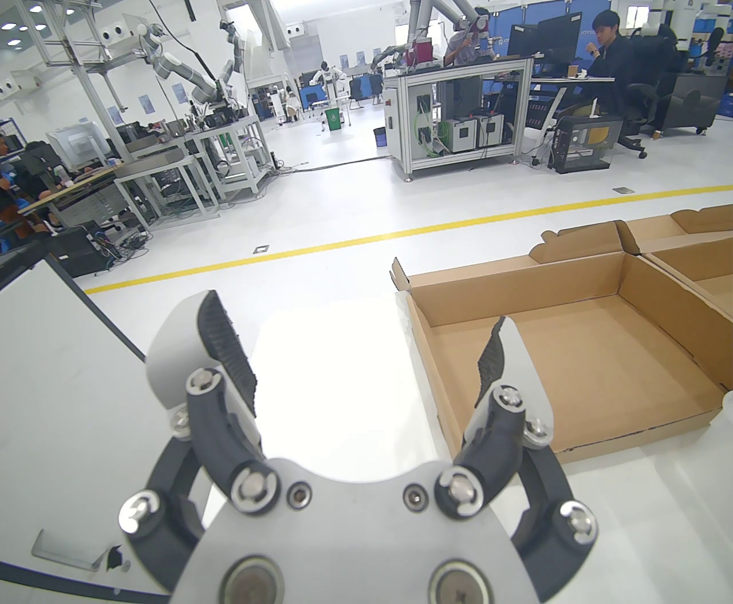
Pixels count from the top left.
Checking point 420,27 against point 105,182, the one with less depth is point 420,27.
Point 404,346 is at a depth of 39 centimeters.
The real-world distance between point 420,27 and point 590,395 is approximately 352 centimeters.
